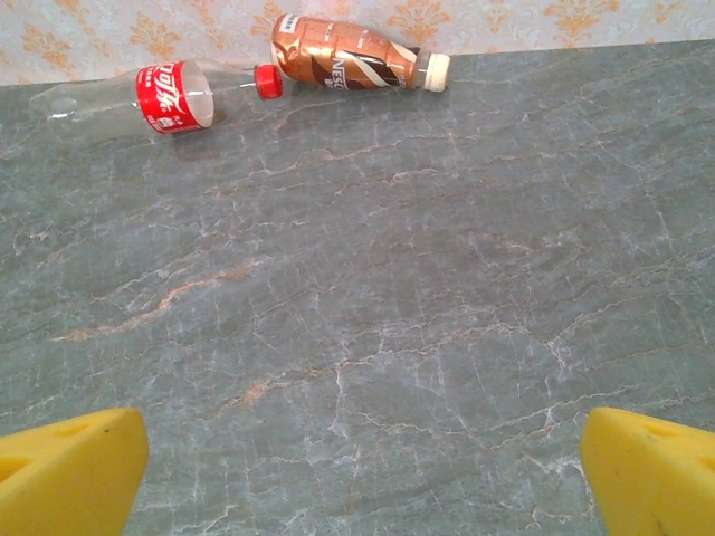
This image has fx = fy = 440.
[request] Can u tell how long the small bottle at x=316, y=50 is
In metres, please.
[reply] Best guess, 0.163 metres.
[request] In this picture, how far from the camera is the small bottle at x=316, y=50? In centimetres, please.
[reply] 39.3 centimetres.
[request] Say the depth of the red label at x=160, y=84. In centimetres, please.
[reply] Approximately 39.2 centimetres.
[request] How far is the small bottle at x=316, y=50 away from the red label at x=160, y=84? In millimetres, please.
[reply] Somewhere around 145 millimetres.
